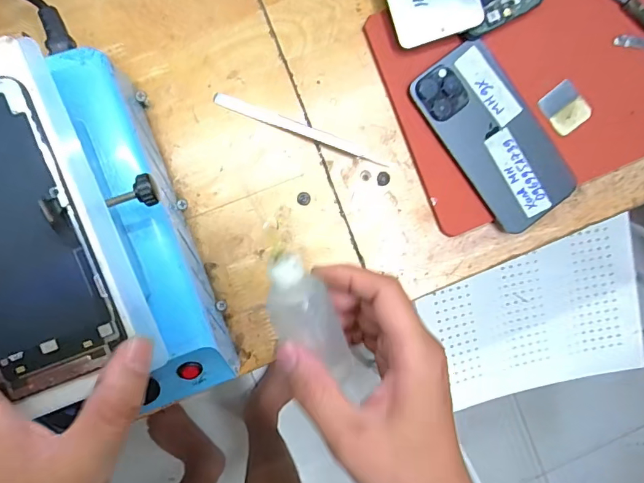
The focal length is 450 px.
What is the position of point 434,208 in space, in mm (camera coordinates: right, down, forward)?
(97, -29, 391)

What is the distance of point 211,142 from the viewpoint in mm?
371

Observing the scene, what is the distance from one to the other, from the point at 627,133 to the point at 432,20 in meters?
0.199

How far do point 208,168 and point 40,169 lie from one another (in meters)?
0.155

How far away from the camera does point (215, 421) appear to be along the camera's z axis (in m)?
1.096

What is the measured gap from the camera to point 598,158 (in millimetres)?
400

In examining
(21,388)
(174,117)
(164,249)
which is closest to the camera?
(21,388)

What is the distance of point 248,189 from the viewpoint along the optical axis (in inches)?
14.84

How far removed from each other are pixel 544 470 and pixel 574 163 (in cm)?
104.1

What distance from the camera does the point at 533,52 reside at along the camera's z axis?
38.2 cm

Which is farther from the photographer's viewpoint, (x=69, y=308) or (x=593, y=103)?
(x=593, y=103)

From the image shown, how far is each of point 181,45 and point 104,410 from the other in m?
0.286

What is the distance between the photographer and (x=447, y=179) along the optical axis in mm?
385

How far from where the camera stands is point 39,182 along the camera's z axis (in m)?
0.227

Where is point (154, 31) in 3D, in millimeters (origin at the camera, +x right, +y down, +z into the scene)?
(-135, -170, 358)

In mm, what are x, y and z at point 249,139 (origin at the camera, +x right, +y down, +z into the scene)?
(-61, -86, 374)

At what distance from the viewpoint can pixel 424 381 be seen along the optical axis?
23.5 cm

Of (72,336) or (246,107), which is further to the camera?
(246,107)

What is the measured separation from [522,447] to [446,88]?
1.087 m

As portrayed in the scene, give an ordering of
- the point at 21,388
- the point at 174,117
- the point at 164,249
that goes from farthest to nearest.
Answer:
the point at 174,117, the point at 164,249, the point at 21,388

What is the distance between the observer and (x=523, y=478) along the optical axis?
115.0 cm

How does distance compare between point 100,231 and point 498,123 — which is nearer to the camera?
point 100,231

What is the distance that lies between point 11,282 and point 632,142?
479 mm
